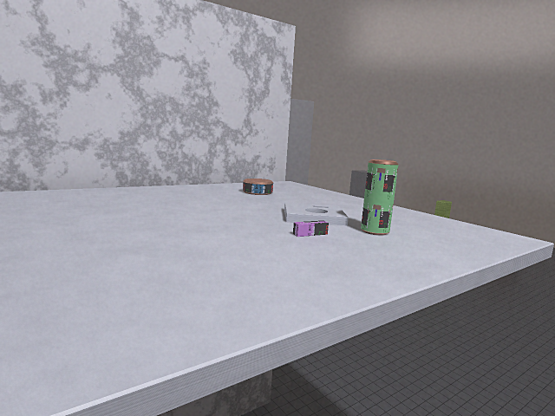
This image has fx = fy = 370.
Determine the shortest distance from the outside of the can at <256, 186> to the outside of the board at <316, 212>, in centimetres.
~17.9 centimetres
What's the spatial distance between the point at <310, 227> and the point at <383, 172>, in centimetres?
~16.1 centimetres
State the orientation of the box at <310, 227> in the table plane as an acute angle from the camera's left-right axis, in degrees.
~26 degrees
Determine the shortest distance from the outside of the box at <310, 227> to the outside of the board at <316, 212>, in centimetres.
~5.9 centimetres
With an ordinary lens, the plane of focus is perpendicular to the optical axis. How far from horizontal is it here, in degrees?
~78 degrees
